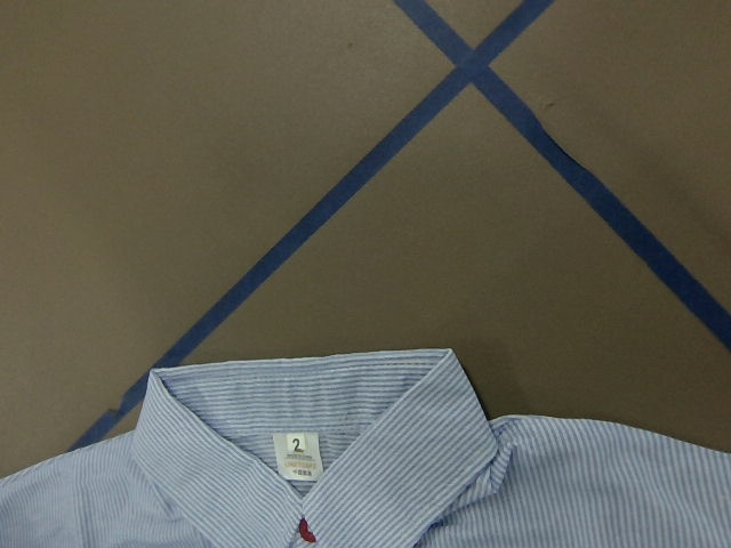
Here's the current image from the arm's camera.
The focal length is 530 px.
1. What distance separates point (472,504) from the camera? Tell me briefly.
Estimated at 23.6 cm.
2. Work out how far point (3,414) is from the camera's viewpoint. Tell me briefly.
31.9 cm or so.
3. What's the distance from my viewpoint to point (308,307)? Tell me briefly.
Around 26.2 cm.
